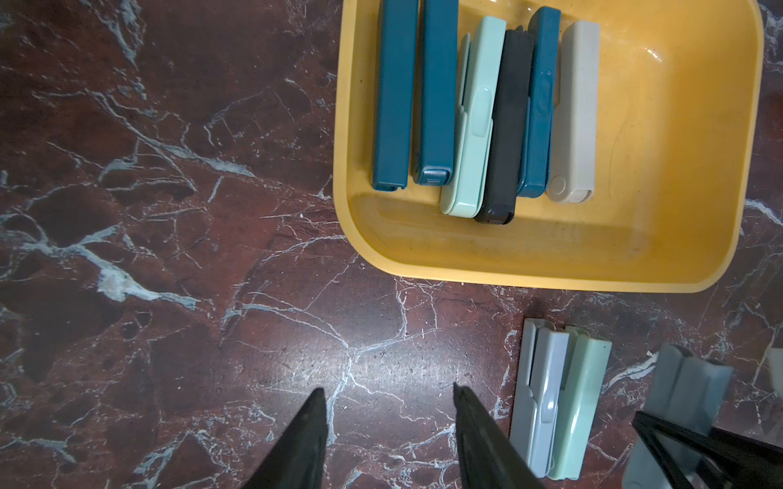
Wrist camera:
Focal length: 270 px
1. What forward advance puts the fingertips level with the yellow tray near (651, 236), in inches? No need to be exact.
The remaining forward travel before the fingers are even with the yellow tray near (651, 236) is 8 inches.
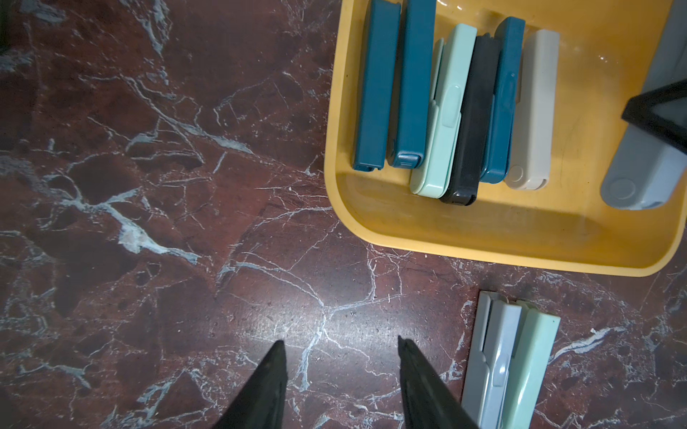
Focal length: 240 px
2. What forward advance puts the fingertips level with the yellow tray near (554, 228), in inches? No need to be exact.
The remaining forward travel before the fingers are even with the yellow tray near (554, 228) is 7 inches.
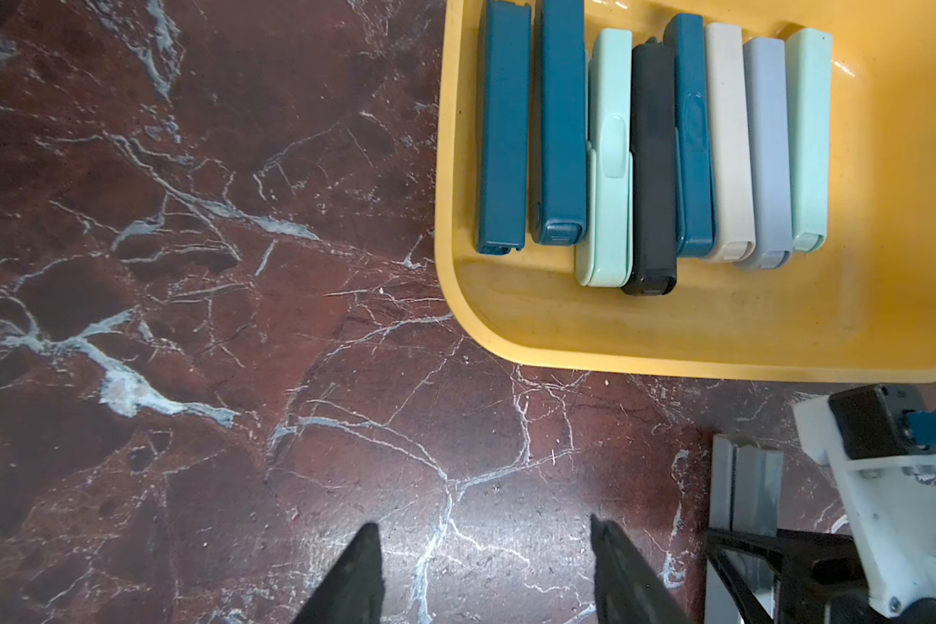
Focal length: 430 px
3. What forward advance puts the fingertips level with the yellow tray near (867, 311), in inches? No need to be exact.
The remaining forward travel before the fingers are even with the yellow tray near (867, 311) is 9 inches.
